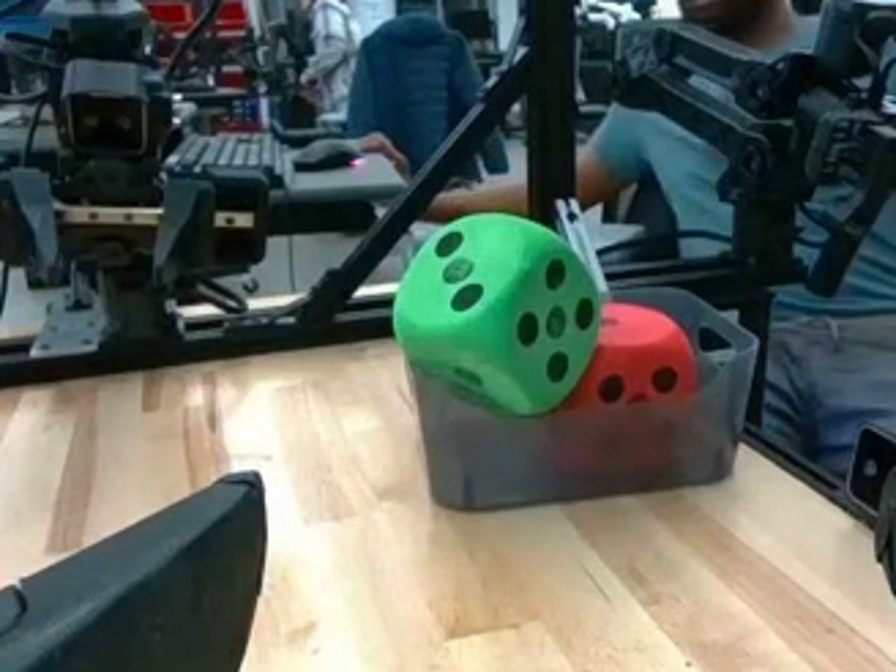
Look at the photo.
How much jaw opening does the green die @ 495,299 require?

around 4.2 in

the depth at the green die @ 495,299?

around 16.5 in

